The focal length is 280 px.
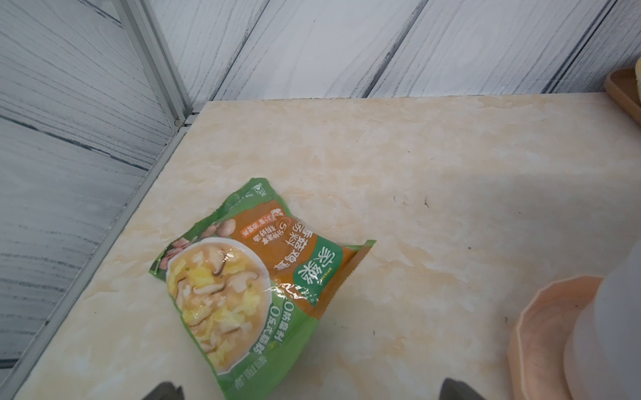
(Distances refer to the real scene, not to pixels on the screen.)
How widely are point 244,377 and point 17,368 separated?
0.178 meters

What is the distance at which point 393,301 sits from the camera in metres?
0.194

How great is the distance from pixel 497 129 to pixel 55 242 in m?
0.469

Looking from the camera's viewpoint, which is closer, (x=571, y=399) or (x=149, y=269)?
(x=571, y=399)

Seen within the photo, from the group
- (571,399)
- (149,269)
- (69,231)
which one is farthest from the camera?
(69,231)

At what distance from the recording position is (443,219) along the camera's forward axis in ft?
0.806

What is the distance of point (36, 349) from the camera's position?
0.183 m

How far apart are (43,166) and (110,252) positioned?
0.097m

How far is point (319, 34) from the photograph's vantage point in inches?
13.77

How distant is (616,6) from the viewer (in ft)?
1.045

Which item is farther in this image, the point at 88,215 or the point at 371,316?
the point at 88,215

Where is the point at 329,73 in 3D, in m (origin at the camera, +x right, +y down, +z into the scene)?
(0.010, -0.148, 0.373)

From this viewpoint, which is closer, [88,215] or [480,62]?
[88,215]

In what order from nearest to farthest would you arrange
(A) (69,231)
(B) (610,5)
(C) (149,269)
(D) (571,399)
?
(D) (571,399) < (C) (149,269) < (A) (69,231) < (B) (610,5)

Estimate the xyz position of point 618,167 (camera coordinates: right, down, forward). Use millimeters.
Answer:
(277, -27, 282)

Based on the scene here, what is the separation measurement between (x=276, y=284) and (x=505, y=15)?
35.4 cm

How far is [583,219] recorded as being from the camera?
24.0 centimetres

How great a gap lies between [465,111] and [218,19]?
0.317 metres

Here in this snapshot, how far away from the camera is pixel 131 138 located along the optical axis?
337mm

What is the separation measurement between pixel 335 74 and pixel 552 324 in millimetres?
322

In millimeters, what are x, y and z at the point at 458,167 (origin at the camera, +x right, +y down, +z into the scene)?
(137, -28, 292)

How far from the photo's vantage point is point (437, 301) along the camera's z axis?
0.637ft

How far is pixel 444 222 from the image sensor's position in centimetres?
24.3
